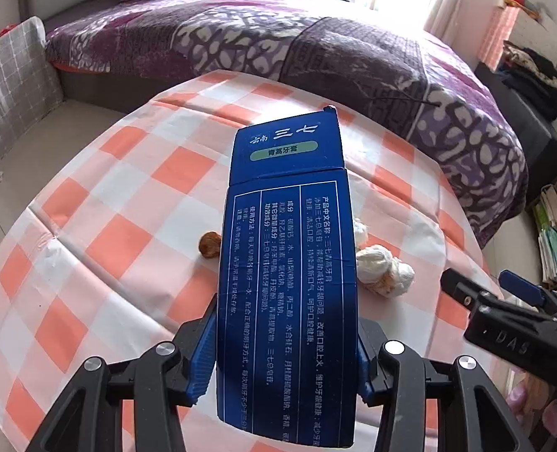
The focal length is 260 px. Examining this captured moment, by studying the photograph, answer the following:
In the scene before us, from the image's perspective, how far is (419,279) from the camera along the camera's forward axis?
237 millimetres

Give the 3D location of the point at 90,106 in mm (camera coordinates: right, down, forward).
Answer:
(-774, -503, 766)

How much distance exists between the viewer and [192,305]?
198 millimetres

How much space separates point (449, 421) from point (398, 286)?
166 mm

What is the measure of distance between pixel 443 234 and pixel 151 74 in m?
0.719

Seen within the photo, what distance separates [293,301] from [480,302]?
0.118 m

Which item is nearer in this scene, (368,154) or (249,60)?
(368,154)

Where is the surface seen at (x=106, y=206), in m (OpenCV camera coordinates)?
(-0.188, -0.023, 0.236)

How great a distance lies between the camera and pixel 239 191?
0.392 feet

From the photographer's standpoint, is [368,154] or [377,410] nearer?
[377,410]

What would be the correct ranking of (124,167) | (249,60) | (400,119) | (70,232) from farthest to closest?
(249,60) > (400,119) > (124,167) > (70,232)

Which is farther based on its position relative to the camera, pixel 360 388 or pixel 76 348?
pixel 76 348

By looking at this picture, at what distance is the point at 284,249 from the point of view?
0.337 ft

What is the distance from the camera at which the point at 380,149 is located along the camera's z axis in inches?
13.50

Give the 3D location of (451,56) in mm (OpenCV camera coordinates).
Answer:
(684, -685, 678)

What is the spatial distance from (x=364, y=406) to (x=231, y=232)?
0.600 ft

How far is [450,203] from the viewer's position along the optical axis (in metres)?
0.329

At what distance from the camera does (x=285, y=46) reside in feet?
1.305

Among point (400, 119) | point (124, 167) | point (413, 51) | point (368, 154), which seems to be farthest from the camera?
point (413, 51)

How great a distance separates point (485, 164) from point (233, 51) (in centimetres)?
53.8

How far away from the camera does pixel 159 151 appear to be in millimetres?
284

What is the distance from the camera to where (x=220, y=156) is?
0.289 meters

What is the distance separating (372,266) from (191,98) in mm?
348
